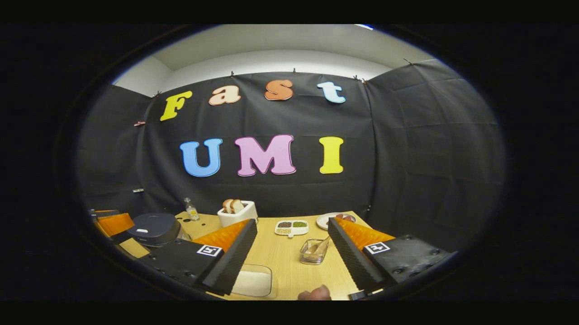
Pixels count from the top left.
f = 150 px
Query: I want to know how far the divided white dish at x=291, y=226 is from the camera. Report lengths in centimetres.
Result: 70.4 centimetres.
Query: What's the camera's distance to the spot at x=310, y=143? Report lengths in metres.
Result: 0.902 metres.
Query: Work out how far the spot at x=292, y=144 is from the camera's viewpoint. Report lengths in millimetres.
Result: 891 millimetres.
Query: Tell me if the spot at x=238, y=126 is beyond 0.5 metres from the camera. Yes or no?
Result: Yes.
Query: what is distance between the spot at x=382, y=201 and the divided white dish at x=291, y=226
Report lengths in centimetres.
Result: 72.9 centimetres.
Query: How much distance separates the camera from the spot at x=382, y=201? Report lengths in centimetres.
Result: 91.1 centimetres.
